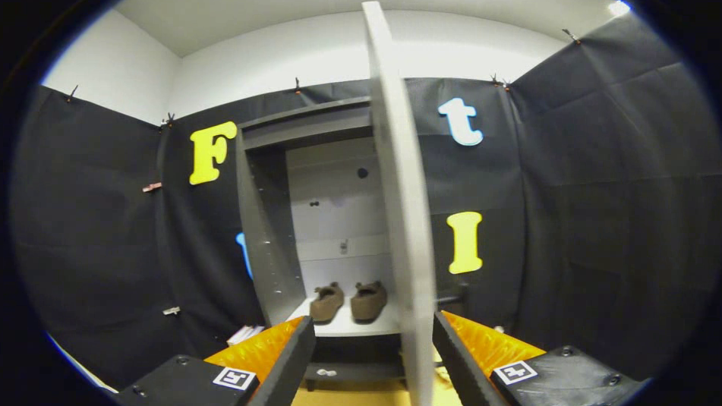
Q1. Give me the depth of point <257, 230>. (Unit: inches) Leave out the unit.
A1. 24.4

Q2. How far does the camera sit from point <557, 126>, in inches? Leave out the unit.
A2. 30.9

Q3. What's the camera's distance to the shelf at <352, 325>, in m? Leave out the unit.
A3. 0.598

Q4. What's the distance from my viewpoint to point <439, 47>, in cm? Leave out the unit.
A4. 108.0

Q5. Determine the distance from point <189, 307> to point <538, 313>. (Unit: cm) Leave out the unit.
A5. 173.8

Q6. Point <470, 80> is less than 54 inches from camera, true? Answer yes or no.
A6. yes

